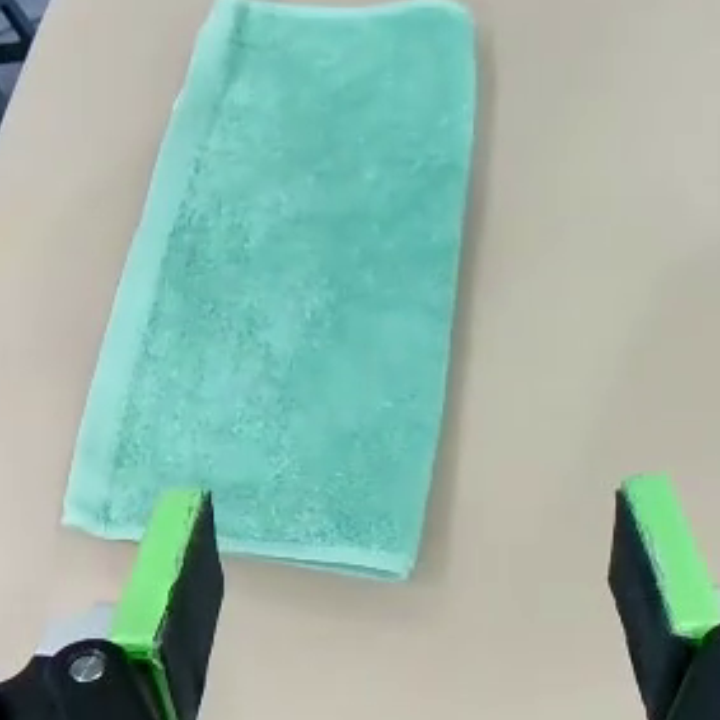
Could you tell me the width of the green towel at <278, 334>?
approximately 18 centimeters
Can you tell how far the green towel at <278, 334> is from the camera?
approximately 47 centimeters
